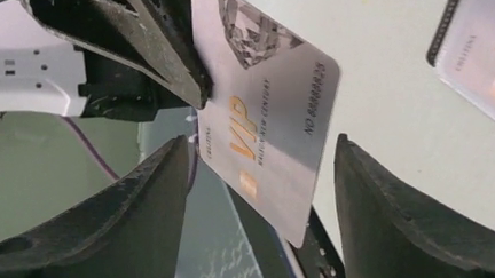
Input: Is the pale VIP-printed card at (266, 95) within 50 mm of the gripper's line of approach? Return a boolean.
Output: true
Input: What's the range from the camera to the pale VIP-printed card at (266, 95)?
Output: about 138 mm
